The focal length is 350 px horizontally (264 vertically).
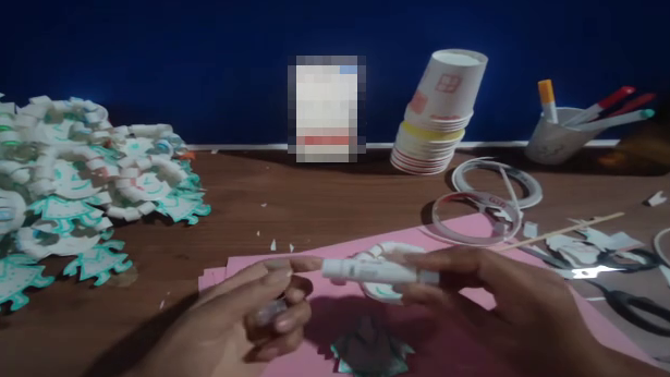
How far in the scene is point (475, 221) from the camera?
0.384m

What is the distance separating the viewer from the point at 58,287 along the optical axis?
0.291m

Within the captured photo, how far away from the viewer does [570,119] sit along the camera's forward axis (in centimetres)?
43.5

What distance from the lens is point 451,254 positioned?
21.7 cm

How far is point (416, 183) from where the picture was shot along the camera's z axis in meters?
0.434

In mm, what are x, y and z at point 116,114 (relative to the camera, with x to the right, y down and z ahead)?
(-989, -444, 1492)

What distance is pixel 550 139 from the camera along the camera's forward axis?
0.439 meters

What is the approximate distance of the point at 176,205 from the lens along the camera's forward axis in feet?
1.211

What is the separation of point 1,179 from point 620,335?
0.569 meters

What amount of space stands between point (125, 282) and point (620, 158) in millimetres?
604

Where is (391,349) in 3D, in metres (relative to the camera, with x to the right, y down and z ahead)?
(0.042, 0.161, 0.269)

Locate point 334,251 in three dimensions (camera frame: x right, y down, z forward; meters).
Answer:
(-0.001, 0.082, 0.342)

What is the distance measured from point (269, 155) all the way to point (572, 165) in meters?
0.400

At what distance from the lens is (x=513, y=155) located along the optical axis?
19.82 inches

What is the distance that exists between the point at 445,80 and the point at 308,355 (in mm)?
337

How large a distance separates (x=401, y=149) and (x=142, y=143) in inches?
12.07

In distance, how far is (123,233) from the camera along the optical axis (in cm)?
34.2

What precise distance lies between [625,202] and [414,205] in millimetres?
237
